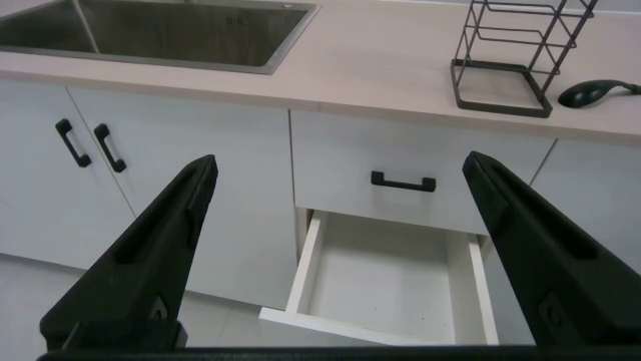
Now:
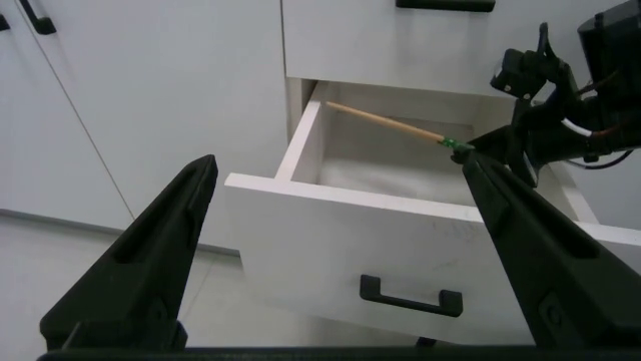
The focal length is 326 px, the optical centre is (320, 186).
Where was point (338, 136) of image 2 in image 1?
[334, 222]
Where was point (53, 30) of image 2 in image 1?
[124, 167]
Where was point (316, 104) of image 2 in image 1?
[318, 221]
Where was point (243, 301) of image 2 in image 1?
[258, 341]
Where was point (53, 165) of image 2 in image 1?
[108, 241]
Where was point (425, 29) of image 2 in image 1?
[393, 191]
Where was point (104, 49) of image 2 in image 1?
[161, 180]
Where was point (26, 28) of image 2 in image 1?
[104, 164]
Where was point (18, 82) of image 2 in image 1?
[91, 191]
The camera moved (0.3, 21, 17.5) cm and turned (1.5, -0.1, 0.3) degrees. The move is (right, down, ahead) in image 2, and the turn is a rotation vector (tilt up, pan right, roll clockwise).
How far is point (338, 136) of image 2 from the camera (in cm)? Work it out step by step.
Same point in image 1: (334, 222)
Lens distortion: small
Without the rotation = (334, 222) rotated by (-1.5, 0.1, -0.3) degrees = (335, 231)
Shift in y = 231 - 136 = 95 px
Pixels from centre = 231 - 186 = 45 px
Depth = (focal length * move down - pixels from centre * move ahead) / shift = (326 * 21 - 45 * 17.5) / 95 = (6846 - 787.5) / 95 = 6058.5 / 95 = 63.8 cm
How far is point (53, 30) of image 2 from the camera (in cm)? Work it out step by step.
Same point in image 1: (124, 167)
Lens distortion: small
Without the rotation = (124, 167) rotated by (-1.5, 0.1, -0.3) degrees = (125, 177)
Shift in y = 177 - 30 = 147 px
Pixels from centre = 177 - 186 = -9 px
Depth = (focal length * move down - pixels from centre * move ahead) / shift = (326 * 21 - (-9) * 17.5) / 147 = (6846 - (-157.5)) / 147 = 7003.5 / 147 = 47.6 cm
